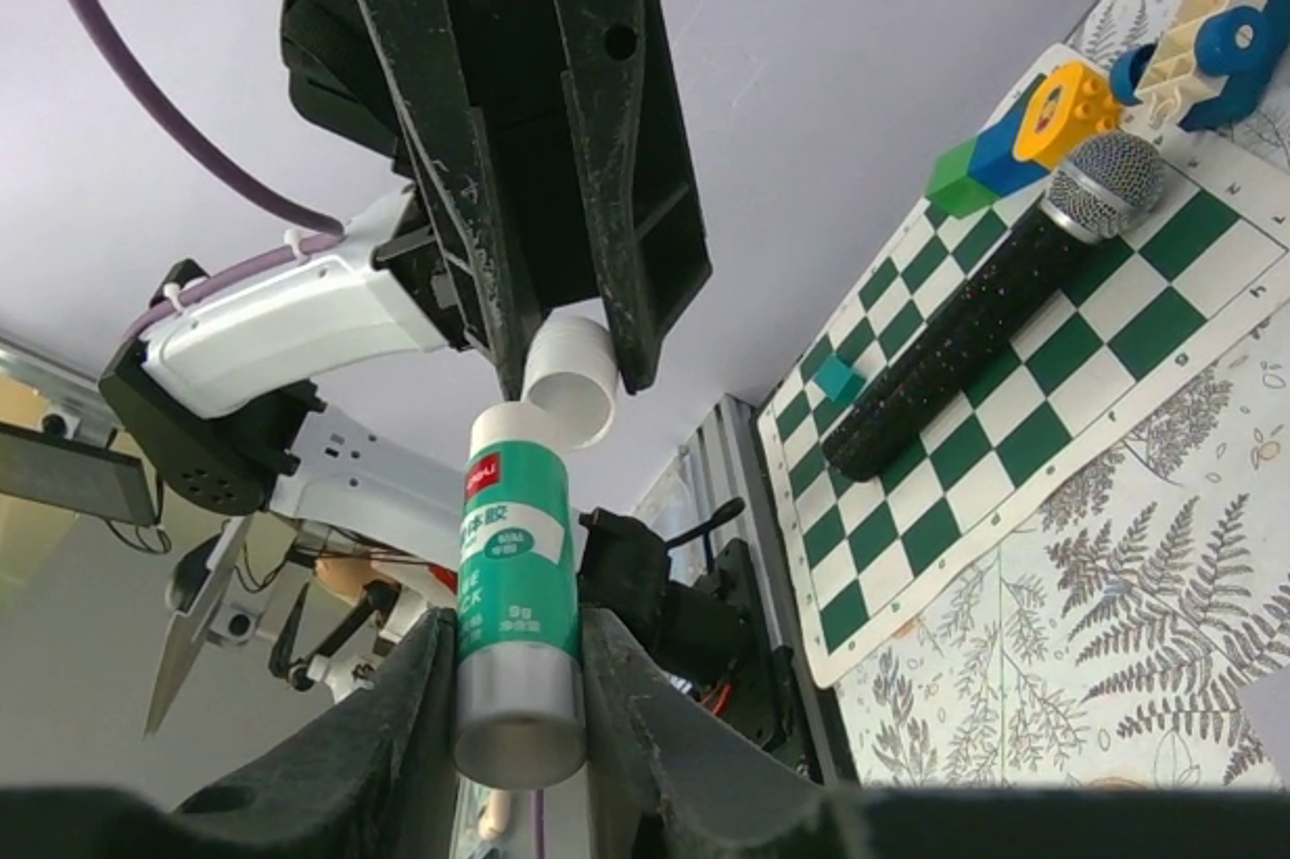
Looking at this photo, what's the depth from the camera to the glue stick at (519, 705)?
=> Estimated at 12.0 centimetres.
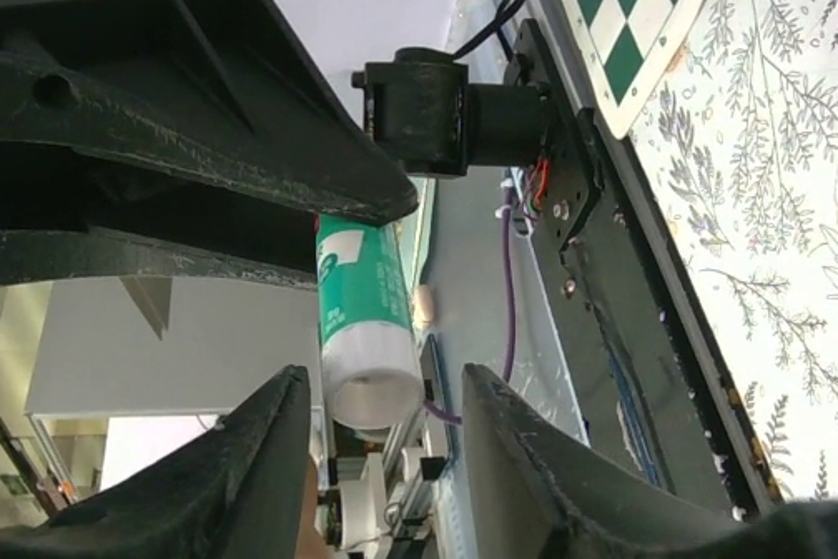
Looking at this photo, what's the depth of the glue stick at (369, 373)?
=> Estimated at 13.6 centimetres.
